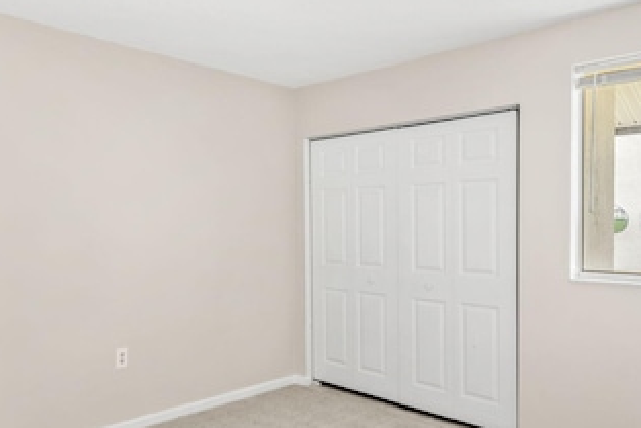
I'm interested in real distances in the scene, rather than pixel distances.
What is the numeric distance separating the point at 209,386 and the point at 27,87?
232 centimetres

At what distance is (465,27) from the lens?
3.39 meters

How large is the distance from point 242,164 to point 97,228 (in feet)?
4.32

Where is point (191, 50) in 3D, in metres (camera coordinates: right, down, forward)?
(-0.85, -1.05, 3.61)

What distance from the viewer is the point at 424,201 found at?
3989 millimetres

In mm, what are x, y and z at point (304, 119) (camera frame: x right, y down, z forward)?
(-164, -759, 4660)

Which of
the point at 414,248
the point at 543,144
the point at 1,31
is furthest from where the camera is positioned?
the point at 414,248

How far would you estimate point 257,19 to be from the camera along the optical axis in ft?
10.2

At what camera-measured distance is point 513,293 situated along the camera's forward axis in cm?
357

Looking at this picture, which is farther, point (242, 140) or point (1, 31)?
point (242, 140)

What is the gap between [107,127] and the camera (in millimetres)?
3331

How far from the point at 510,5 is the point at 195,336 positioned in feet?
9.06

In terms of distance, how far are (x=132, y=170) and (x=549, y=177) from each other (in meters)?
2.48

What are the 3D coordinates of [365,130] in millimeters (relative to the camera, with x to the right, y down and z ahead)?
(301, -609, 4271)

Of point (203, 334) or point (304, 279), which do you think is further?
point (304, 279)

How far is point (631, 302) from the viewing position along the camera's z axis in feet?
10.2

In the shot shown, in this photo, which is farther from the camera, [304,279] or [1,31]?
[304,279]

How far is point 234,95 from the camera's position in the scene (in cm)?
420

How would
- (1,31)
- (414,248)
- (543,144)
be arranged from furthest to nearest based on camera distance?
(414,248) > (543,144) > (1,31)

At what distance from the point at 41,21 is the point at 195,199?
1470 millimetres

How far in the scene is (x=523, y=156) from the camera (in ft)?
11.5

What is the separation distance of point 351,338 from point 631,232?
6.60 ft

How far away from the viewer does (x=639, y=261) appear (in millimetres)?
3209
